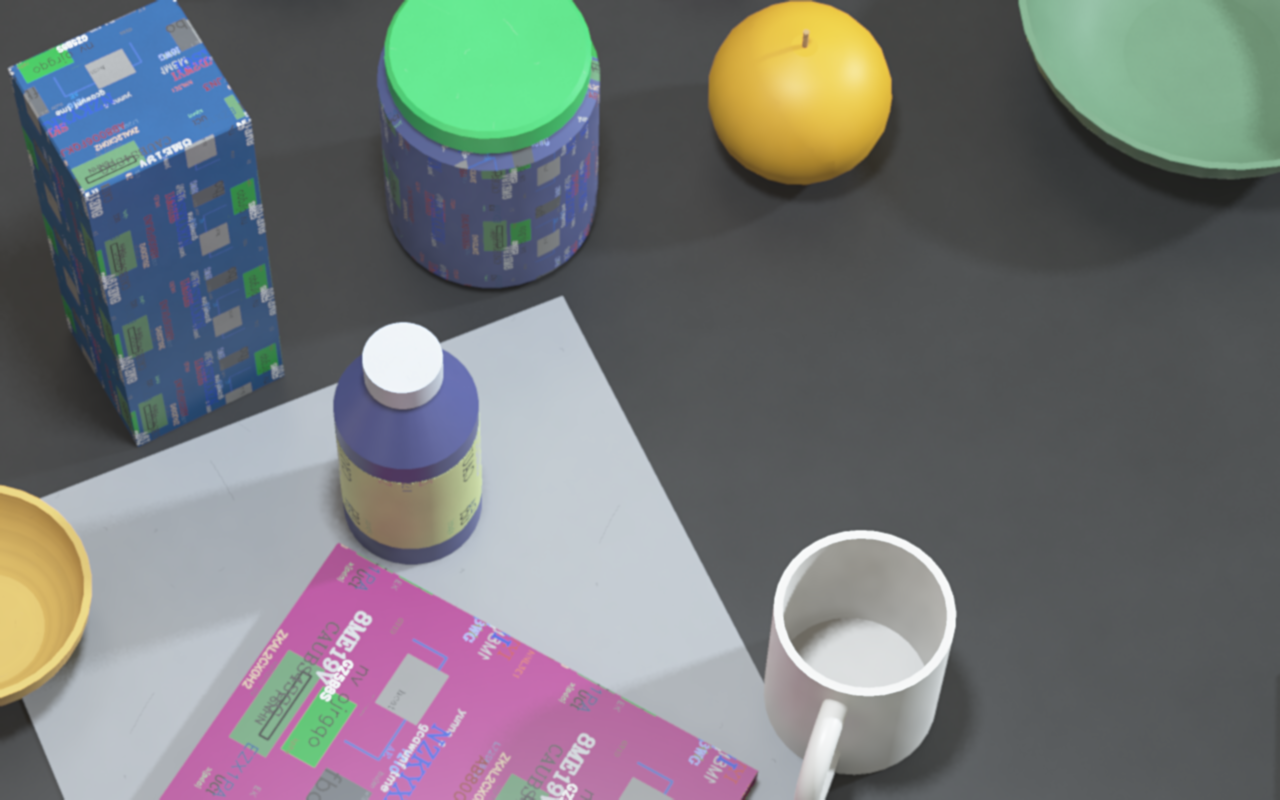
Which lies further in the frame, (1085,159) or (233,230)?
(1085,159)

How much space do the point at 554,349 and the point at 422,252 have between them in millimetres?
68

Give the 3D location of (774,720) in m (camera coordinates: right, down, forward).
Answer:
(0.053, 0.126, 1.429)

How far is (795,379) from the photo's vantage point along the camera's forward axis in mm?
1512

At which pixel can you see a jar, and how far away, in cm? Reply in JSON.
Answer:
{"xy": [489, 136], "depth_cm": 142.7}

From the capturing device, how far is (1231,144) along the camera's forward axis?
1566 mm

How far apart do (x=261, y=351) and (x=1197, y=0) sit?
0.446m

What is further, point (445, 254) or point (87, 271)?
point (445, 254)

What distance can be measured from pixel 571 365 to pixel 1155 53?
29.8cm

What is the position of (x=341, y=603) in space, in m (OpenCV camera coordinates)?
(-0.119, 0.081, 1.446)

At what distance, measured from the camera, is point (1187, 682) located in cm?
145.1

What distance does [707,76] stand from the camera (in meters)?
1.583

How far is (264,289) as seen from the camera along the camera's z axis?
1.440 m

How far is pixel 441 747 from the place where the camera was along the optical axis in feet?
4.652

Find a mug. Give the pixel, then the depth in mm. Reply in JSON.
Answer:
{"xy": [860, 640], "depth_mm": 1451}

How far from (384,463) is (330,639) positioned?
88mm

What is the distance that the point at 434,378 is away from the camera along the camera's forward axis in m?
1.370

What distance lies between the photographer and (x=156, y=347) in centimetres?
143.2

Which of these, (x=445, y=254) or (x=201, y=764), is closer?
(x=201, y=764)
